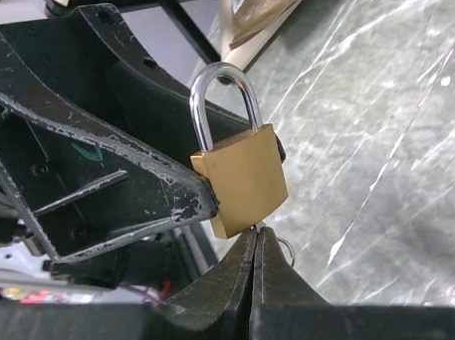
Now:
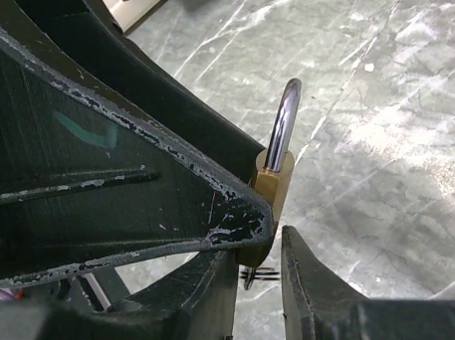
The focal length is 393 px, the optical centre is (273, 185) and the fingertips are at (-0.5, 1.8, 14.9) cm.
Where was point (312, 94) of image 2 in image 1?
[391, 114]
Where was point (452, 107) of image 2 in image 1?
out of view
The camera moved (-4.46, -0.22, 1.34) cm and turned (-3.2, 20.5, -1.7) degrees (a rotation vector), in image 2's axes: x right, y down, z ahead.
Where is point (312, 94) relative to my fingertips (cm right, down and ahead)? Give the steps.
Match in image 1: (391, 114)
Lens distortion: small
Corrected for the turn = (391, 114) rotated by (3.2, -20.5, 1.7) degrees = (250, 96)
Disparity in x = 250 - 312 = -62 px
Pixels from centre = 250 - 273 = -23 px
Depth = (focal length * move right - pixels from centre * move ahead) / disparity = (393 * (-4.46) - (-23) * 1.34) / (-62) = (-1752.78 - (-30.82)) / (-62) = -1721.96 / (-62) = 27.8 cm
Right of the camera = (x - centre x) * depth / focal length = (312 - 273) * 27.8 / 393 = 2.8 cm
Down from the camera = (y - centre y) * depth / focal length = (94 - 185) * 27.8 / 393 = -6.4 cm
Offset = (right, down, depth) - fingertips = (2.8, -6.4, 27.8) - (-0.5, 1.8, 14.9) = (3.3, -8.2, 12.9) cm
Between the fingers? no
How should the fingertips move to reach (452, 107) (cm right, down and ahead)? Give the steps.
Match in image 1: out of view, so can't triangulate
Depth: about 22.2 cm
Right of the camera = (x - centre x) * depth / focal length = (452 - 273) * 22.2 / 393 = 10.1 cm
Down from the camera = (y - centre y) * depth / focal length = (107 - 185) * 22.2 / 393 = -4.4 cm
Offset = (right, down, depth) - fingertips = (10.1, -4.4, 22.2) - (-0.5, 1.8, 14.9) = (10.6, -6.2, 7.3) cm
Between the fingers? no
